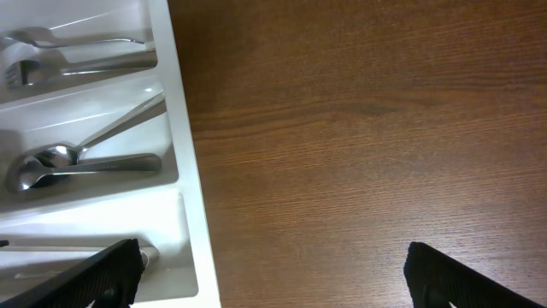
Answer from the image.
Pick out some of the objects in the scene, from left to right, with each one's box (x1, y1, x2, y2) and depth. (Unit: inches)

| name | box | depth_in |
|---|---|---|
| metal fork | [4, 50, 157, 90] | 12.0 |
| metal spoon | [6, 154, 162, 192] | 12.1 |
| metal spoon | [33, 93, 167, 167] | 12.2 |

